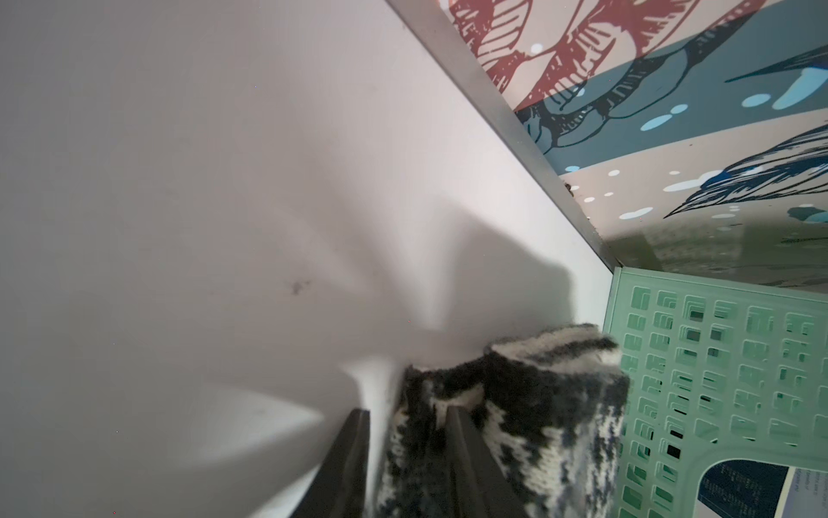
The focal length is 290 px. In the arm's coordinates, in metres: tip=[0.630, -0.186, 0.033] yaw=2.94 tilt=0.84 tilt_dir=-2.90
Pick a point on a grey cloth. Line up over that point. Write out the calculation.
Grey cloth: pixel (541, 393)
Spot straight below the gripper: (382, 398)
Gap right in the picture: about 0.026 m
Gap up in the picture: about 0.011 m
Picture right, in the arm's axes = (cos(yaw), sin(yaw)) = (cos(2.94), sin(2.94)) = (-0.980, 0.200)
Picture up, in the arm's axes = (-sin(yaw), cos(yaw)) = (-0.200, -0.980)
Move = gap right * picture right + gap up * picture up = 0.026 * (-0.980, 0.200) + 0.011 * (-0.200, -0.980) = (-0.028, -0.006) m
Target = tip + move = (0.630, -0.186) + (-0.028, -0.006) = (0.602, -0.192) m
Length of the move = sqrt((-0.028)^2 + (-0.006)^2) = 0.029 m
Lined up before moving (within 0.02 m)? 0.029 >= 0.02, so no
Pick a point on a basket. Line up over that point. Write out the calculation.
Basket: pixel (726, 355)
Spot straight below the gripper: (382, 398)
Gap right in the picture: about 0.316 m
Gap up in the picture: about -0.061 m, after correcting for the viewing angle (in raw pixels, the point is above the landing spot)
Picture right, in the arm's axes = (cos(yaw), sin(yaw)) = (cos(2.94), sin(2.94)) = (-0.980, 0.200)
Picture up, in the arm's axes = (-sin(yaw), cos(yaw)) = (-0.200, -0.980)
Move = gap right * picture right + gap up * picture up = 0.316 * (-0.980, 0.200) + (-0.061) * (-0.200, -0.980) = (-0.297, 0.123) m
Target = tip + move = (0.630, -0.186) + (-0.297, 0.123) = (0.333, -0.063) m
Length of the move = sqrt((-0.297)^2 + 0.123^2) = 0.321 m
Lined up before moving (within 0.02 m)? 0.321 >= 0.02, so no
